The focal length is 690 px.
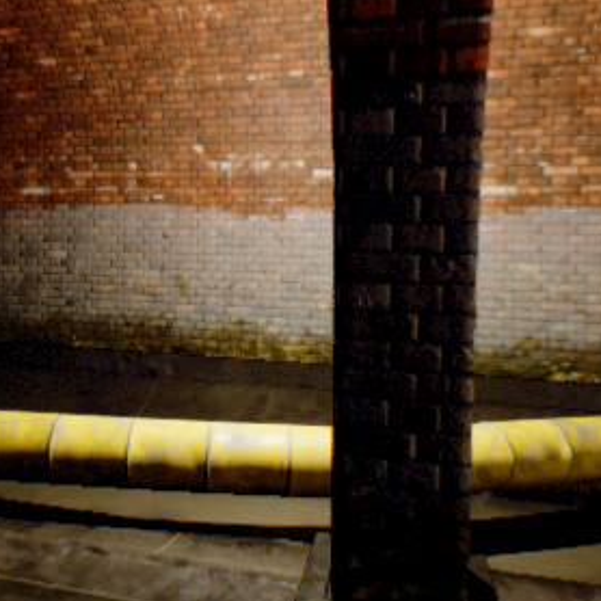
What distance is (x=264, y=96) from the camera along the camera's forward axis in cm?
709

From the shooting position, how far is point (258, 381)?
7380 millimetres

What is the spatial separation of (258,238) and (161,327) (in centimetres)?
148

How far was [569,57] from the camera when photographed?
6601 millimetres

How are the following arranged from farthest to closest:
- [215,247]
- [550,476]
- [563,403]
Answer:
1. [215,247]
2. [563,403]
3. [550,476]

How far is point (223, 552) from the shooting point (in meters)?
3.98

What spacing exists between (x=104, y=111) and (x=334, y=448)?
6.12 metres

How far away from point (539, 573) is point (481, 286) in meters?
3.21

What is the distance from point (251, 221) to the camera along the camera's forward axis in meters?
7.38

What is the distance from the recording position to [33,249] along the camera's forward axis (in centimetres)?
775

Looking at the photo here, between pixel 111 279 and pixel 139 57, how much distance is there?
2.49 m

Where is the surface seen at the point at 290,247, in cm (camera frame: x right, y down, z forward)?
(-15, -59, 735)

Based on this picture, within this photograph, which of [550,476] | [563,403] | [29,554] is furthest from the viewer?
[563,403]

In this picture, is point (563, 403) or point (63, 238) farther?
point (63, 238)

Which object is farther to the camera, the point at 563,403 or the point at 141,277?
the point at 141,277

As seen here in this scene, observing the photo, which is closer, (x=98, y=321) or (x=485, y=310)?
(x=485, y=310)

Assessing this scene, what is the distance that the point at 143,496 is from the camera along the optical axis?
5180 millimetres

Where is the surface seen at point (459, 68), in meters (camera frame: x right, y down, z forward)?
(0.48, -0.73, 2.18)

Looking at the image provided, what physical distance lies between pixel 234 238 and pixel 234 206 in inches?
13.8

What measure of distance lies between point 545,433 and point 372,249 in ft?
10.4

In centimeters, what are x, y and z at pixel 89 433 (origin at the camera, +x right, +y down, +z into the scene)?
(-133, 81, 424)

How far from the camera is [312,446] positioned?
4353 millimetres

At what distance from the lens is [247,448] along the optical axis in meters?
4.29
